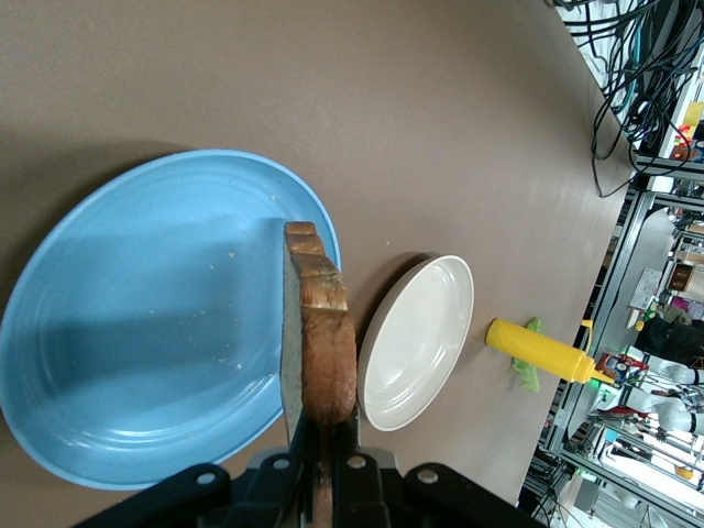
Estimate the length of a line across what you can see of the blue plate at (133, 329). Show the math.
Real span ≈ 19.1 cm
Opposite edges: (92, 487), (227, 151)
Apparent span = √((227 - 92)² + (487 - 151)²) = 362 px
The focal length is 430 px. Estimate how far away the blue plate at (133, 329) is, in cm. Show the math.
Depth = focal length · real span / apparent span = 430 · 19.1 / 362 = 22.7 cm
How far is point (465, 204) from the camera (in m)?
0.491
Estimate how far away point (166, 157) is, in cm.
20.0
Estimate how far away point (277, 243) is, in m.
0.285
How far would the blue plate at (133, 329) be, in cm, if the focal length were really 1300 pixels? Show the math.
Depth = focal length · real span / apparent span = 1300 · 19.1 / 362 = 68.6 cm
